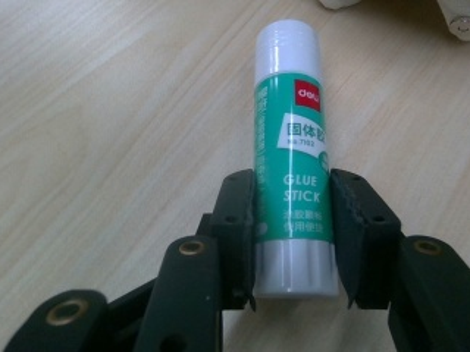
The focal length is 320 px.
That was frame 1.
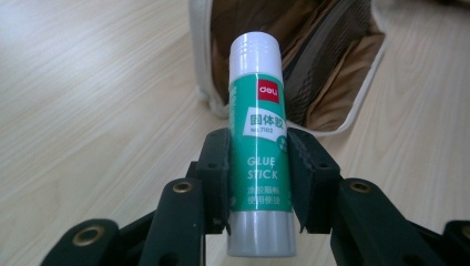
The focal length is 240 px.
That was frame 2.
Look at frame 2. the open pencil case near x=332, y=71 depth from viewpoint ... 236 mm
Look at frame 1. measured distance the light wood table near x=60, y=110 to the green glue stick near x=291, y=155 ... 112 mm
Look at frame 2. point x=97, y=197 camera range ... 162 mm
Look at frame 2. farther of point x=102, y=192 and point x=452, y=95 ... Point x=452, y=95
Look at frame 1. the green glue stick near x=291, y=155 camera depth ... 90 mm
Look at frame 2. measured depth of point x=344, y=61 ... 246 mm
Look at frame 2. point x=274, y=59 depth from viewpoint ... 127 mm
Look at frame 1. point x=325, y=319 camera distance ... 102 mm
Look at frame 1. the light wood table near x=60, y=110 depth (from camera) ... 148 mm
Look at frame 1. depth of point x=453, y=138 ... 122 mm
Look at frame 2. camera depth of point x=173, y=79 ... 228 mm
